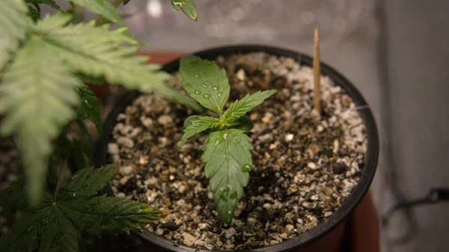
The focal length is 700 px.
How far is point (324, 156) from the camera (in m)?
0.31
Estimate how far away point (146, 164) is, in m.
0.32
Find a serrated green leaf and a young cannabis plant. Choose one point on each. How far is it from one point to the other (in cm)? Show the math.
Serrated green leaf: pixel (107, 56), depth ≈ 21.0 cm
Young cannabis plant: pixel (223, 128), depth ≈ 27.1 cm
Offset in the image plane ≈ 4.1 cm
Depth offset = 27.1 − 21.0 = 6.1 cm
Total distance = √(offset in the image plane² + depth offset²) = √(4.1² + 6.1²) = 7.3 cm
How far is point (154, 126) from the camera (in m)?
0.33
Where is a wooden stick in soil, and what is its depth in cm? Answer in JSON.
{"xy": [316, 72], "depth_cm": 30.6}
